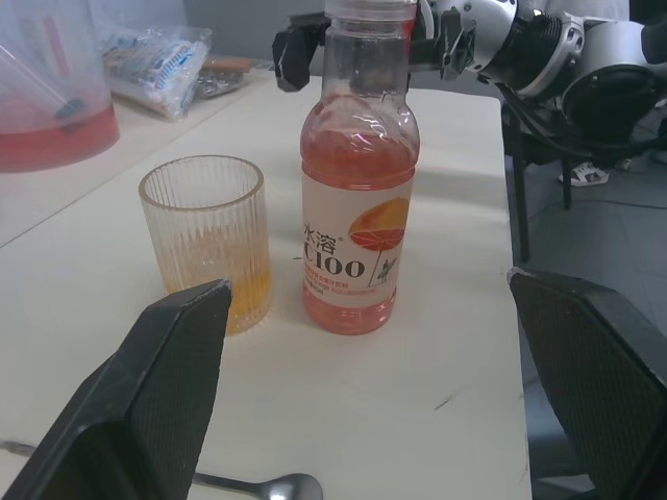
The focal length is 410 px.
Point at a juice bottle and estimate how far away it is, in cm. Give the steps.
Location: (360, 135)
Edges: (302, 167), (414, 167)
Size in pixels = 414 − 302 = 112 px
Physical size ≈ 5.6 cm
Distance from the camera = focal length × physical size / size in pixels = 410 × 5.6 / 112 = 20.5 cm
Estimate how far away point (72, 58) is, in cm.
41.3
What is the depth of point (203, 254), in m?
0.221
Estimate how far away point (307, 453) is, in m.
0.196
